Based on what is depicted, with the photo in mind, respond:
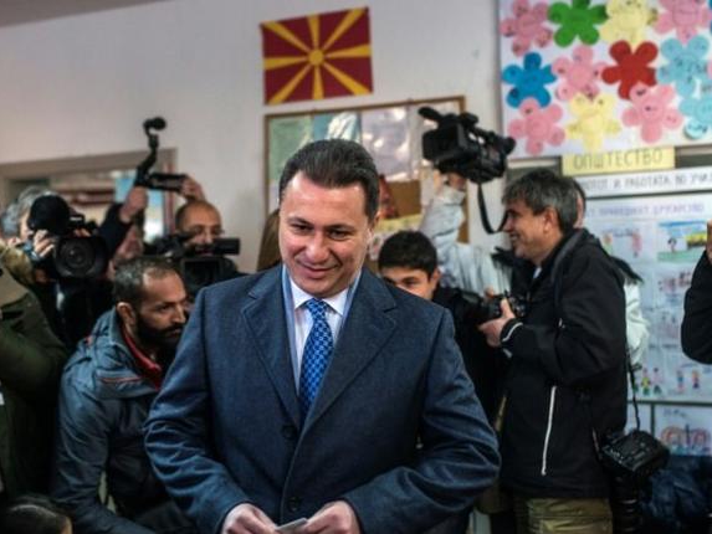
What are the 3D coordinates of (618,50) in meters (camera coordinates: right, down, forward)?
(0.97, -0.81, 3.67)

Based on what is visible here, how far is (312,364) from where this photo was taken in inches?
67.0

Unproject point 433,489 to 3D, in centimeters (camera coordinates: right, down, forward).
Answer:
(13, 37, 162)

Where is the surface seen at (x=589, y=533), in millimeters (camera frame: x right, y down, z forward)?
(654, 747, 2760)

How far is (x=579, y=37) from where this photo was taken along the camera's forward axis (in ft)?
12.2

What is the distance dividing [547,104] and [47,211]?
192 cm

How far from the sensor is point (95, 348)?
2.58 m

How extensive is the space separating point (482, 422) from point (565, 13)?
2.44m

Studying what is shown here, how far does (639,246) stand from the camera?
3.67 m

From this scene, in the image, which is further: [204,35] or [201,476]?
[204,35]

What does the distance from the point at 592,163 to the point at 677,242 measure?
0.42 m

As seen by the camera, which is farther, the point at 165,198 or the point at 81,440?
the point at 165,198

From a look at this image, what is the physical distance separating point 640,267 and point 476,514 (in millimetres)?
1175

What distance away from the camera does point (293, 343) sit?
171 centimetres

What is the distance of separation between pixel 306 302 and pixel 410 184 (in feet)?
7.78

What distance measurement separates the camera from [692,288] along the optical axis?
2.84 metres

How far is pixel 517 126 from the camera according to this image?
12.5 ft

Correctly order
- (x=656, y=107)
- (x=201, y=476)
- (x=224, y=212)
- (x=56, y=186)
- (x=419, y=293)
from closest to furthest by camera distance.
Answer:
(x=201, y=476)
(x=419, y=293)
(x=656, y=107)
(x=224, y=212)
(x=56, y=186)

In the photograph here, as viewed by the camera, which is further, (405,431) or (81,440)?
(81,440)

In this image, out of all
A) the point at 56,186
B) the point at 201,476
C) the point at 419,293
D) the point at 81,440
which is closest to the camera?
the point at 201,476

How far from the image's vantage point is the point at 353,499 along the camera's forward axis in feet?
5.20

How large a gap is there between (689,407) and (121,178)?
9.81 feet

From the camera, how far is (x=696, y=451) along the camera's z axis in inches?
141
